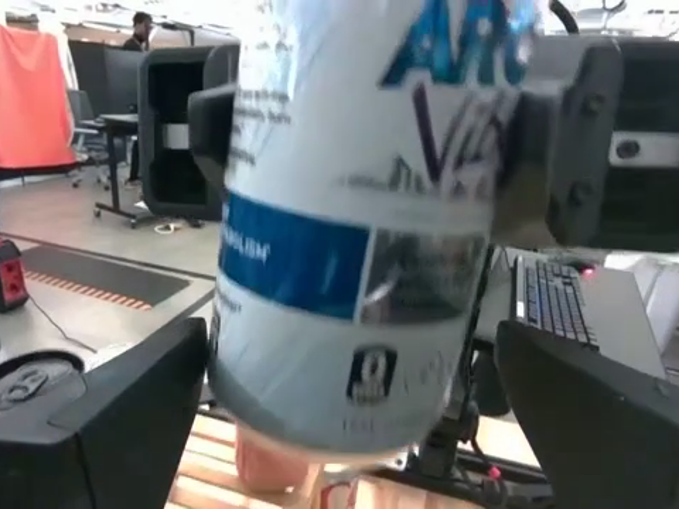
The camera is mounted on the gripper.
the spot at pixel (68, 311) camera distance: 101 inches
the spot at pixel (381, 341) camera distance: 3 inches
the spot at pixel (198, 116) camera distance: 4 inches
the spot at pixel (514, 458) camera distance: 26 inches
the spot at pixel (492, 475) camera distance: 24 inches
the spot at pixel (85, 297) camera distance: 108 inches
